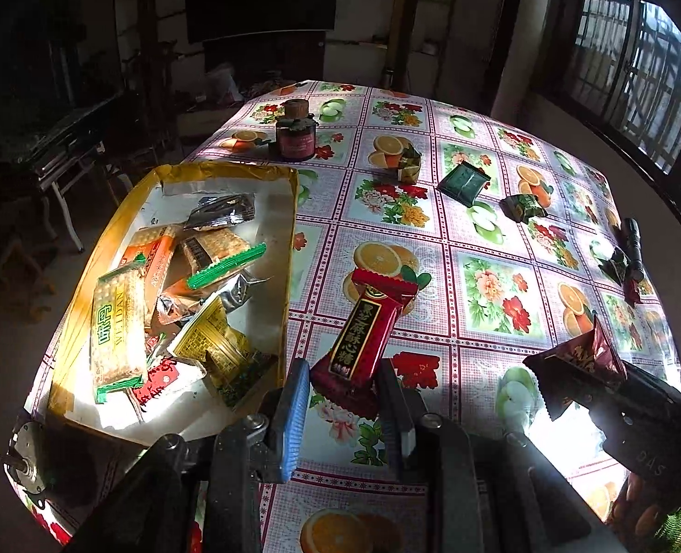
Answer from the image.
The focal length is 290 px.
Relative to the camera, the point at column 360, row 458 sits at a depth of 6.4 inches.
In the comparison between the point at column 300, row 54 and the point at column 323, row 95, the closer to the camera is the point at column 323, row 95.
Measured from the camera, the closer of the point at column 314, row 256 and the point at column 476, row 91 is the point at column 314, row 256.
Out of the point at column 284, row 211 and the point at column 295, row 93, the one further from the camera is the point at column 295, row 93.
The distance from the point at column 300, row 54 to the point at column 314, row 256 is 95.8 inches.
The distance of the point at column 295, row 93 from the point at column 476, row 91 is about 74.4 inches.
